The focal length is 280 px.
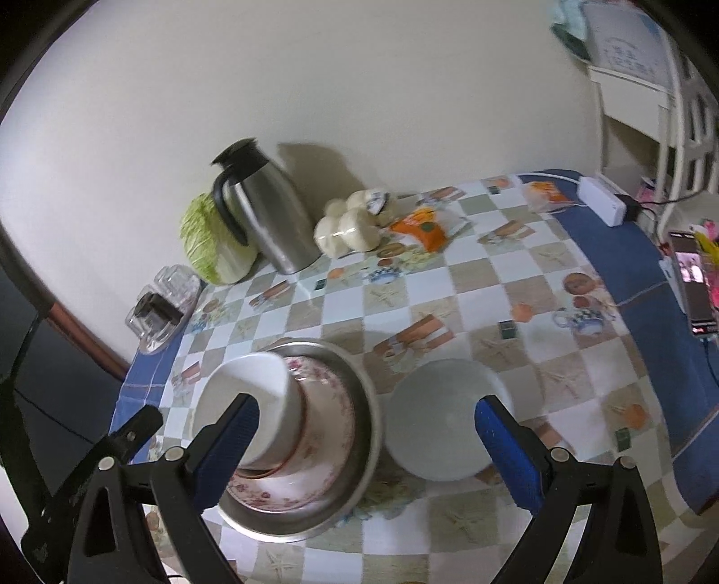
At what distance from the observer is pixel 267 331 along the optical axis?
447mm

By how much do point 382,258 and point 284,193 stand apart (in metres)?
0.213

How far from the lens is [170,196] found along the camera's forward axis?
0.520 m

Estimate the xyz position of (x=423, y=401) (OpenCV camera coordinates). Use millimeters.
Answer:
(60, 86, 265)

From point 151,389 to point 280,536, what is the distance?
50.9cm

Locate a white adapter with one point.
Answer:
(602,202)

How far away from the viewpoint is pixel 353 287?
1.439 ft

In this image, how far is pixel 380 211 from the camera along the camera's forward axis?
47.1 cm

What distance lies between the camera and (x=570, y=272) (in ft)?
1.002

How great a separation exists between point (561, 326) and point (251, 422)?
1.096ft

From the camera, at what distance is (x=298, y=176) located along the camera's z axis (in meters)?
0.521

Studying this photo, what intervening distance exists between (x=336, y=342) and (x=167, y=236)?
2.031 feet

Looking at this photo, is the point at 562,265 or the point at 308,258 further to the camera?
the point at 308,258

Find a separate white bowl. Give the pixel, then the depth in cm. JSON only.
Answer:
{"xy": [441, 418], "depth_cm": 26.7}

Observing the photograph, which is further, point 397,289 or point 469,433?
point 397,289

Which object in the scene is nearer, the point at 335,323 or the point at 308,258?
the point at 335,323

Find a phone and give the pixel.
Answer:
[692,283]

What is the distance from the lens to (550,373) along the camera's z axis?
0.248 meters

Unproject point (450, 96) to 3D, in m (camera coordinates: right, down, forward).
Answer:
(0.163, -0.420, 0.382)

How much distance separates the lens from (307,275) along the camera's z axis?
50.9 centimetres
